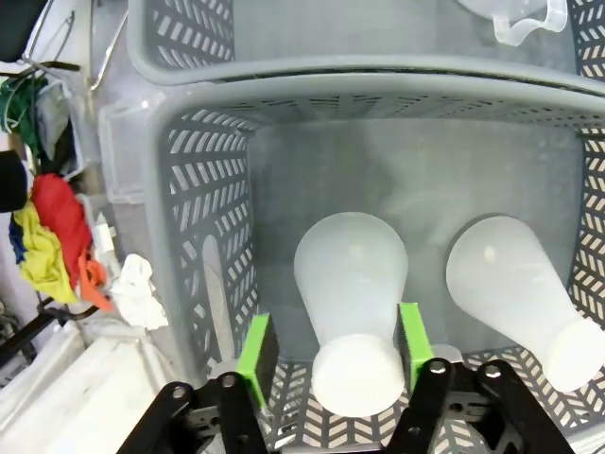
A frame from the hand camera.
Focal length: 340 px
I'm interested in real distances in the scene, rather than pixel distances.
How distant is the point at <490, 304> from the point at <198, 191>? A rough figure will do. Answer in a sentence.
The 3D distance between the point at <198, 191> and the point at <490, 304> comes to 191 mm.

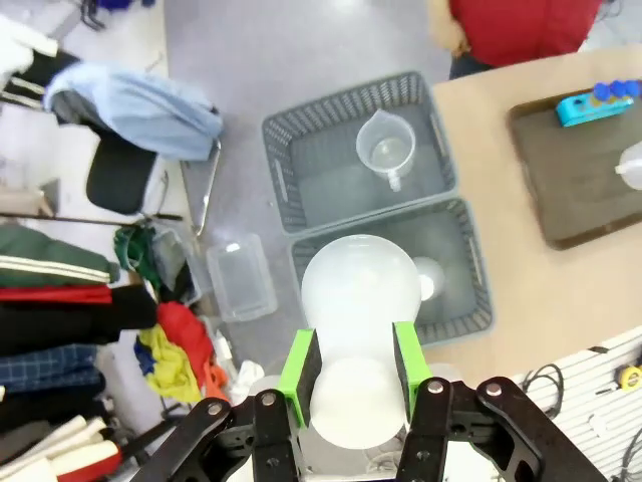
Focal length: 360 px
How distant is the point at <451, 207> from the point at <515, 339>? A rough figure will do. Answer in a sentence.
The 3D distance between the point at <515, 339> and the point at <451, 207> comes to 289 mm.

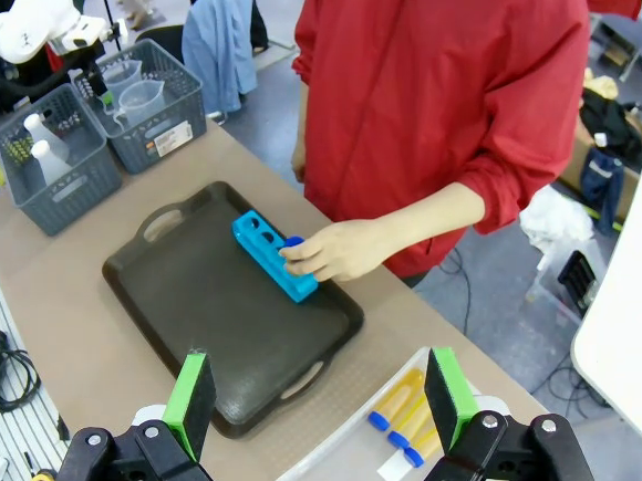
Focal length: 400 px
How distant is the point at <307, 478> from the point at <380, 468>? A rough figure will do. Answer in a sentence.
The 3D distance between the point at <380, 468> and the point at <307, 478> comes to 107 mm.

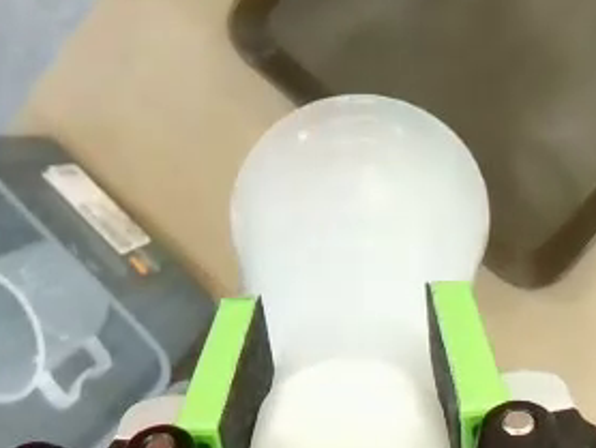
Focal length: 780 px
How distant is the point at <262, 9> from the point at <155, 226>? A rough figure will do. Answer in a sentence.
The 3D distance between the point at <155, 226> and the point at <262, 9> comes to 181 mm.

